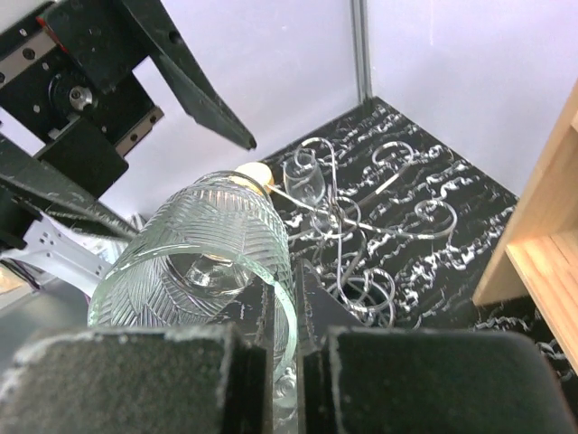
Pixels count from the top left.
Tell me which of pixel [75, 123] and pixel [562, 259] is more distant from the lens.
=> Pixel [562, 259]
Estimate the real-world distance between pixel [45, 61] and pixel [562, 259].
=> 55.4 centimeters
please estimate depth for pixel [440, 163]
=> 83.7 centimeters
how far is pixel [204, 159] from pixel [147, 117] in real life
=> 70.1 centimeters
